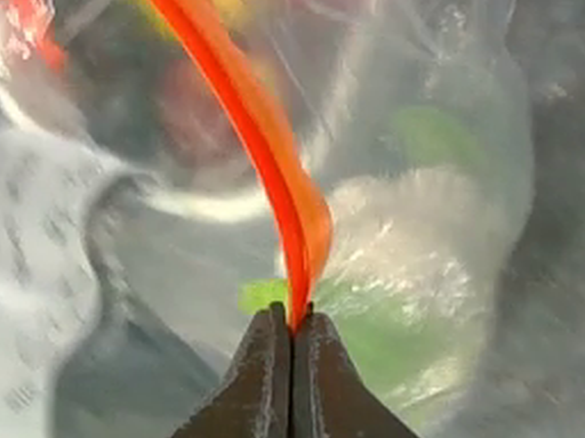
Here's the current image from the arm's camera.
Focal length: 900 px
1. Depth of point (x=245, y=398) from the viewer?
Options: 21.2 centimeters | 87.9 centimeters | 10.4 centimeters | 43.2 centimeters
10.4 centimeters
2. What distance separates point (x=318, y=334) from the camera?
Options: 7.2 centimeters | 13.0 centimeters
13.0 centimeters
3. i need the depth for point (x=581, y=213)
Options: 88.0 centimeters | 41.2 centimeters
41.2 centimeters
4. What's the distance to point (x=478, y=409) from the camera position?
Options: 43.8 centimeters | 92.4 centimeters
43.8 centimeters
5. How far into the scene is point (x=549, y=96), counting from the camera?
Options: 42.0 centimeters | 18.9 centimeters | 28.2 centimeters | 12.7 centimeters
42.0 centimeters
